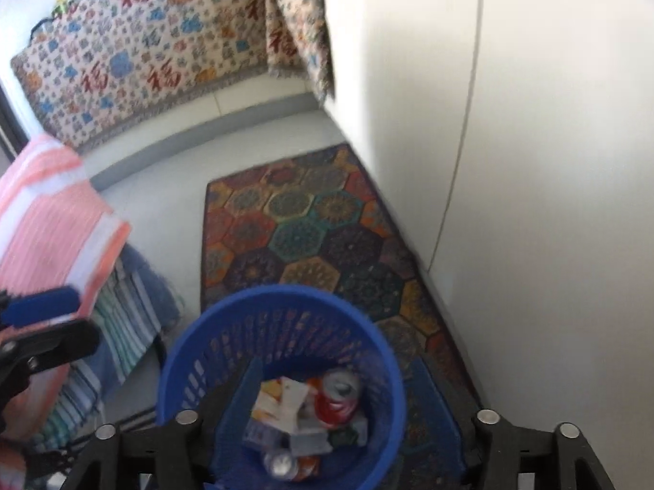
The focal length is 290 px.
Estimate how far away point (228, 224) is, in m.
0.749
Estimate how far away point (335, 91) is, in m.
0.672
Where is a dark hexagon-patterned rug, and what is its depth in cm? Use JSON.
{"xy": [309, 219], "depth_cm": 73.1}
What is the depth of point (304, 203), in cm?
76.1
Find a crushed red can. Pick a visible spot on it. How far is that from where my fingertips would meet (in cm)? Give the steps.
Where the fingertips would meet: at (336, 363), depth ≈ 12.9 cm
Crushed red can: at (336, 403), depth ≈ 40.6 cm
Forward = object depth - fingertip depth = 40.6 - 12.9 = 27.7 cm
Right of the fingertips ≈ 0.2 cm
Down from the fingertips ≈ 14.1 cm
Straight-line distance = √(forward² + right² + down²) = √(27.7² + 0.2² + 14.1²) = 31.1 cm
